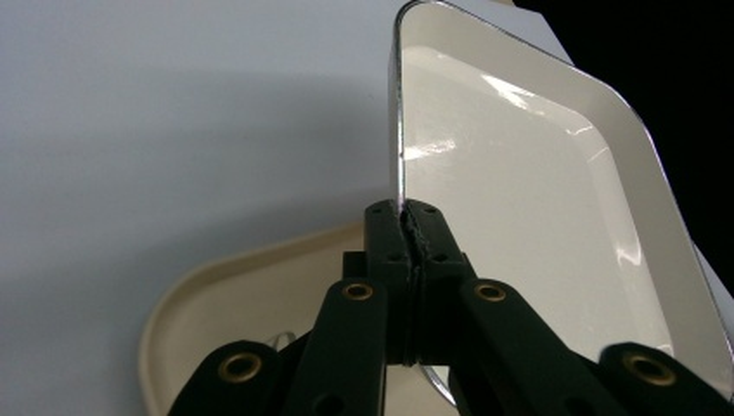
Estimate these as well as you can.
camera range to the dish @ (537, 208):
8 in
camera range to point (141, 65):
7 in
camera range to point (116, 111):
7 in
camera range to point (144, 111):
7 in
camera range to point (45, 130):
6 in
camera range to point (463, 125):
8 in
